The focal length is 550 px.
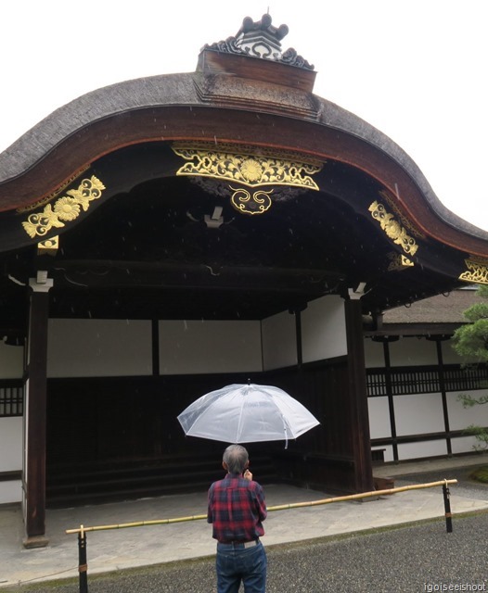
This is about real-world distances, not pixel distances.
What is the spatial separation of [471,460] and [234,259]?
24.5ft

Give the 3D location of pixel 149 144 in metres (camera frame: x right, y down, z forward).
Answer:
(-1.00, -1.62, 5.89)

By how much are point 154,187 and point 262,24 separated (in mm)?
2355

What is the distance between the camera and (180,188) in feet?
22.7

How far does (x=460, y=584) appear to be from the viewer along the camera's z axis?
4.50m

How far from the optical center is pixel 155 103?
5.79 metres

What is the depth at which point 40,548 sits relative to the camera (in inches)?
242

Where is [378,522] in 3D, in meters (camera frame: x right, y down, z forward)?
(1.64, 2.74, 6.71)

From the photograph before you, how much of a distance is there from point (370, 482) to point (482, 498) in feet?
5.10

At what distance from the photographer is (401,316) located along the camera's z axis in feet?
39.0

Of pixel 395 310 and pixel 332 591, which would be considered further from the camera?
pixel 395 310

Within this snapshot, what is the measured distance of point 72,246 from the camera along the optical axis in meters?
7.50

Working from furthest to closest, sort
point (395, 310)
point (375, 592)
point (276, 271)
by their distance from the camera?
point (395, 310), point (276, 271), point (375, 592)

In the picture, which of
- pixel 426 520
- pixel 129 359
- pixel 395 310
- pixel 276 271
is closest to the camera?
pixel 426 520

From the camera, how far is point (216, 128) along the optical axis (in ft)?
19.7

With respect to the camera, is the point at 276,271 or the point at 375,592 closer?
the point at 375,592

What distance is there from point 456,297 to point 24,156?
459 inches

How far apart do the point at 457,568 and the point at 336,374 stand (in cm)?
396

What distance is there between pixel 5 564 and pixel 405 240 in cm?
597

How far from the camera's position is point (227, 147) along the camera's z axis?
616 cm

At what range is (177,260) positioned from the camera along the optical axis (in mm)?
7684

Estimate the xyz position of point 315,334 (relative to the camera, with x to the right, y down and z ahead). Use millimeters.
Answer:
(1201, 628, 9234)

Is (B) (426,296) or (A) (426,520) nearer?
(A) (426,520)
